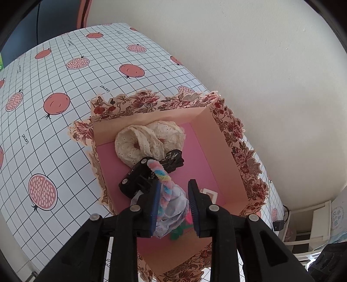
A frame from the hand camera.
Depth estimate for the black hair clip at (173,161), please.
221 mm, roughly.
Depth estimate for the floral paper box at (234,138), please.
233 mm, roughly.
Depth estimate for pixel (206,157), please.
302 mm, roughly.
